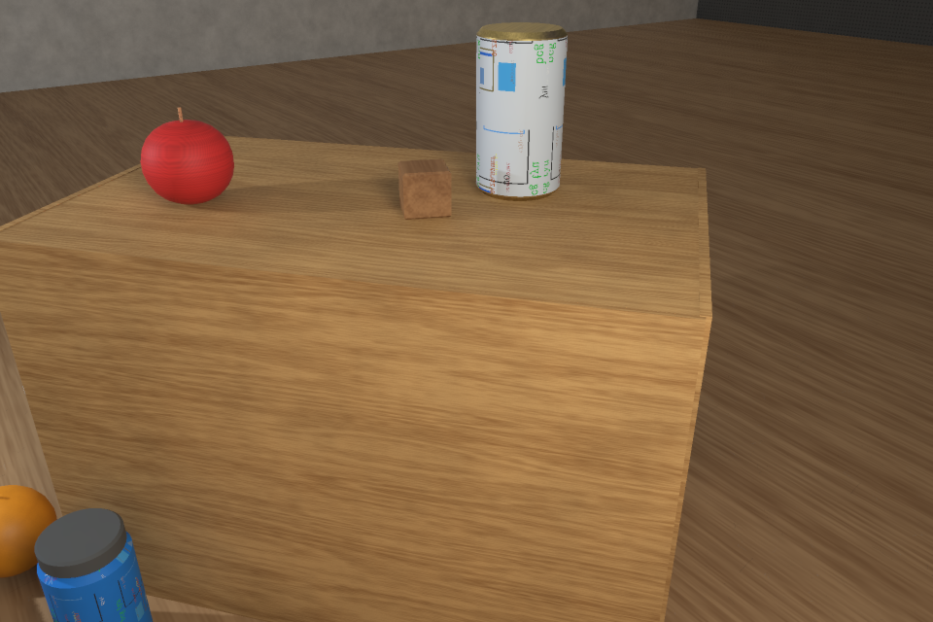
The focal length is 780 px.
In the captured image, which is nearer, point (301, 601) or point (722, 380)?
point (301, 601)

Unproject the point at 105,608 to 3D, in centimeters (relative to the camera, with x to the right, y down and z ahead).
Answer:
(-25.9, 21.4, 56.0)

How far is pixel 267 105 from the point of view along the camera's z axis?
2346mm

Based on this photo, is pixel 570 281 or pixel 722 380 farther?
pixel 722 380

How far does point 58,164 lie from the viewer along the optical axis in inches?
70.45

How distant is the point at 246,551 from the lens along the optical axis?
1.961 feet

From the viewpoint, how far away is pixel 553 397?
0.466 metres

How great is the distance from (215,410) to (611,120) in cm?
181.9

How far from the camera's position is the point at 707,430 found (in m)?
0.862

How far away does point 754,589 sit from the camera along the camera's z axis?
65.8cm

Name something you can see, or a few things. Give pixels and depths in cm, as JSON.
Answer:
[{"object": "jar", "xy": [90, 570], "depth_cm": 54.4}, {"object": "cube", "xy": [425, 189], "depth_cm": 55.0}]

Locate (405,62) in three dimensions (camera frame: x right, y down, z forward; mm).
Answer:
(-236, -963, 3026)

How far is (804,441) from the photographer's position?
84.3 centimetres

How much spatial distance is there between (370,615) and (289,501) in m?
0.114

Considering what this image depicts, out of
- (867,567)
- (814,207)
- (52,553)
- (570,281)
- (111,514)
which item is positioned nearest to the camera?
(570,281)

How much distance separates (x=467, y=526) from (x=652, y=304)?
0.668ft

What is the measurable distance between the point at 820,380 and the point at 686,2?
3.790 metres

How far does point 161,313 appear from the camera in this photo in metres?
0.515
